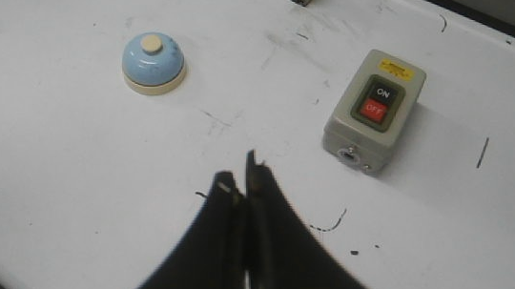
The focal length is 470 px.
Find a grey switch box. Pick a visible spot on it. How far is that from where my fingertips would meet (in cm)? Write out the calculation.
Where the fingertips would meet: pixel (247, 206), depth ≈ 11.7 cm
Grey switch box: pixel (366, 122), depth ≈ 38.6 cm
Forward = object depth - fingertip depth = 38.6 - 11.7 = 26.9 cm
Right of the fingertips ≈ 10.5 cm
Down from the fingertips ≈ 0.5 cm
Straight-line distance = √(forward² + right² + down²) = √(26.9² + 10.5² + 0.5²) = 28.9 cm
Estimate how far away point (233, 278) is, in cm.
7.2
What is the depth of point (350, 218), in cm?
39.2
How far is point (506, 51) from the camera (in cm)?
50.9
